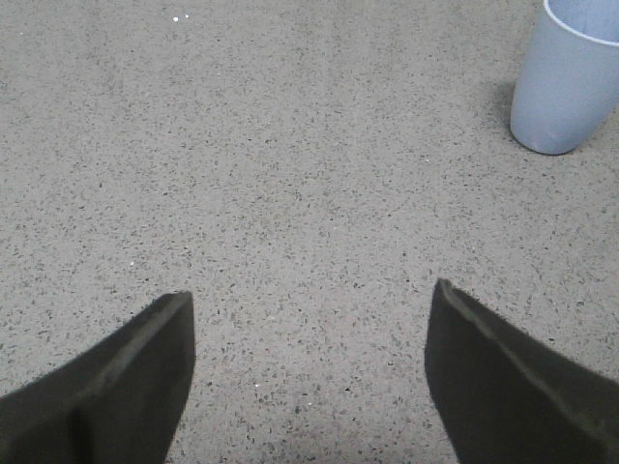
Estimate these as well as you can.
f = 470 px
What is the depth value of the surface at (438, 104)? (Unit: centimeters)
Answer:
40.7
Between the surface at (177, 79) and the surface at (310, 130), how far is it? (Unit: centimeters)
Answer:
13.4
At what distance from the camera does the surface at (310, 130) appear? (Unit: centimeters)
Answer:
38.6
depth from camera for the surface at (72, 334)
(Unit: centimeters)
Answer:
27.6
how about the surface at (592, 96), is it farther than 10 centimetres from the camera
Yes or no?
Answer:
yes
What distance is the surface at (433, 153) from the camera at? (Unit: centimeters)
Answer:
37.2
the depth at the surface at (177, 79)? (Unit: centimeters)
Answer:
42.3
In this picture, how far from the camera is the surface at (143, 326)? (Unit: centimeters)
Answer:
9.4
